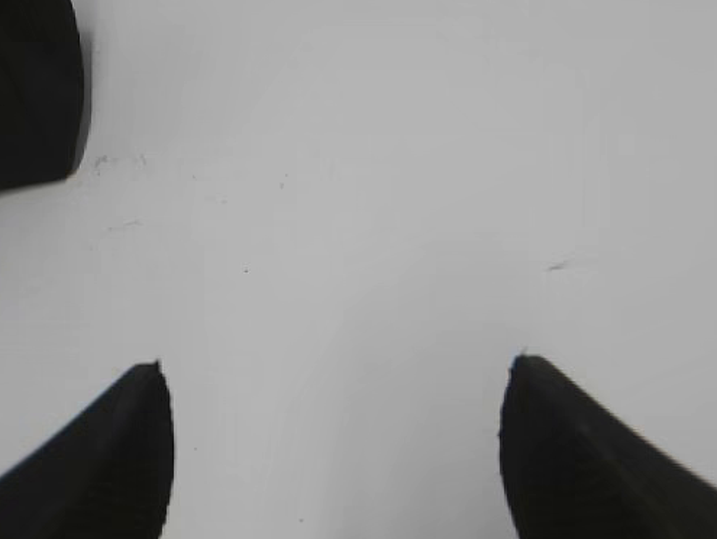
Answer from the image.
Question: How far away from the viewer does the surface at (584,536) sit? Roughly is fine. Use a full sentence.
Answer: The depth of the surface at (584,536) is 0.09 m.

Question: Give the depth of the surface at (687,265) relative to the camera. Roughly is fine. Use a full sentence.
Answer: Looking through the camera, the surface at (687,265) is about 0.40 m away.

Question: need distance the surface at (687,265) to the surface at (147,151)
Roughly is fine. Use a full sentence.
Answer: The direct distance between the surface at (687,265) and the surface at (147,151) works out to 0.33 m.

Question: The surface at (99,276) closer than the surface at (556,100)?
Answer: yes

Question: I need to know: is the surface at (375,141) over 1 m from the camera?
Answer: no

